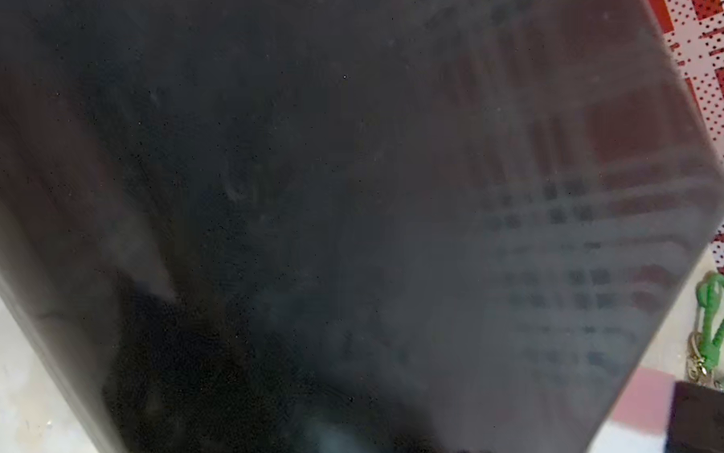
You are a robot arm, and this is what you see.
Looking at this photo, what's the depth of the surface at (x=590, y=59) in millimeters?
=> 156 millimeters
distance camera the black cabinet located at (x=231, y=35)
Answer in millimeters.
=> 92 millimeters
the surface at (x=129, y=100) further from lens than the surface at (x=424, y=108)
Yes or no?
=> No
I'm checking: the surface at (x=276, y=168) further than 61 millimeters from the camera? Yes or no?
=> Yes
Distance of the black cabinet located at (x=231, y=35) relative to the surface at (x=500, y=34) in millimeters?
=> 71 millimeters
